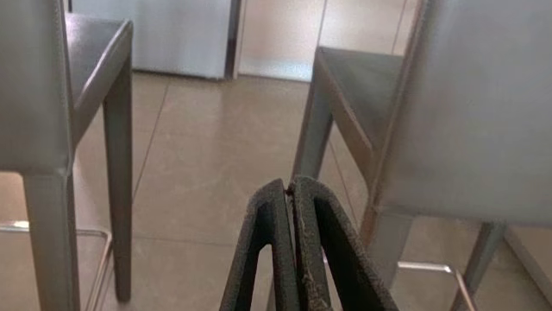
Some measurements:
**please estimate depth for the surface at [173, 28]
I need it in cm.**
223.6 cm

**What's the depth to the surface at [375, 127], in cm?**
63.5 cm

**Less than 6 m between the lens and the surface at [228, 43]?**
Yes

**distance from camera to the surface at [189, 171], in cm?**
165.0 cm

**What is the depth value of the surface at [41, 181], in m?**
0.516 m

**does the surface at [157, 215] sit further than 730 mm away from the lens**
Yes

